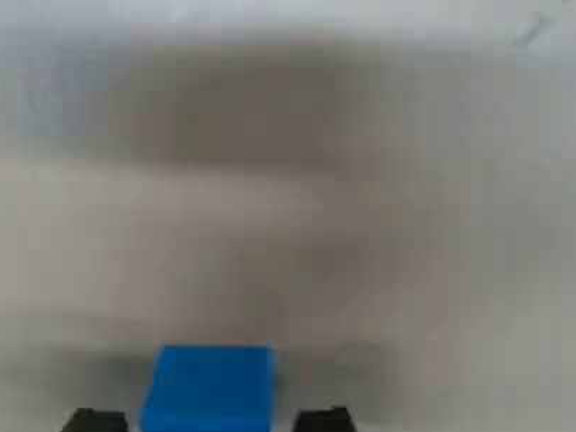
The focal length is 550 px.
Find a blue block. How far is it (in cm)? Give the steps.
Pixel: (207, 411)
Endpoints: (142, 430), (270, 430)
Size in pixels = 270 - 142 = 128 px
Physical size ~ 3.4 cm
Depth = focal length * physical size / size in pixels = 550 * 3.4 / 128 = 14.6 cm
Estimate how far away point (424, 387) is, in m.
0.175
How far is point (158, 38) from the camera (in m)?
0.136
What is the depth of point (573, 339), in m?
0.166
